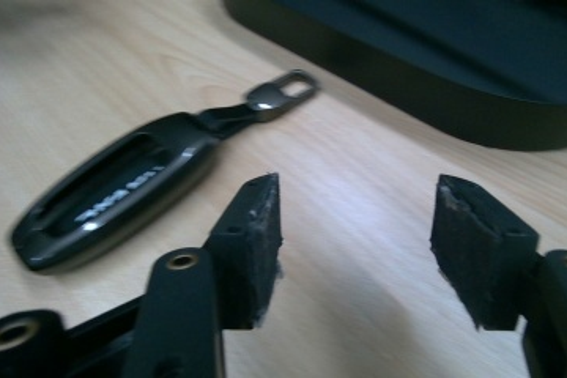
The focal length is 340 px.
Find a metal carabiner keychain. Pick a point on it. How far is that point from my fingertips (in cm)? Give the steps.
Where the fingertips would meet: at (357, 208), depth ≈ 11.2 cm
Metal carabiner keychain: at (123, 185), depth ≈ 13.4 cm
Forward = object depth − fingertip depth = 13.4 − 11.2 = 2.2 cm
Right of the fingertips ≈ -9.0 cm
Down from the fingertips ≈ -0.8 cm
Total distance = √(forward² + right² + down²) = √(2.2² + (-9.0)² + (-0.8)²) = 9.3 cm
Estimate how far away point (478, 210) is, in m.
0.078
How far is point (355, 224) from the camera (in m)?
0.144
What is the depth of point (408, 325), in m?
0.120
